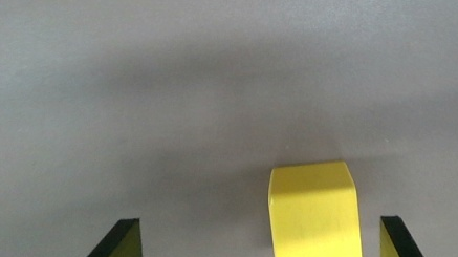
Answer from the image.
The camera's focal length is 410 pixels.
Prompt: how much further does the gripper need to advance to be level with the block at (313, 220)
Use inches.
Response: 2.4 inches.

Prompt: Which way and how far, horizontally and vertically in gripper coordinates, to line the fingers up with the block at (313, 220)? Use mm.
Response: 26 millimetres right, 29 millimetres down.

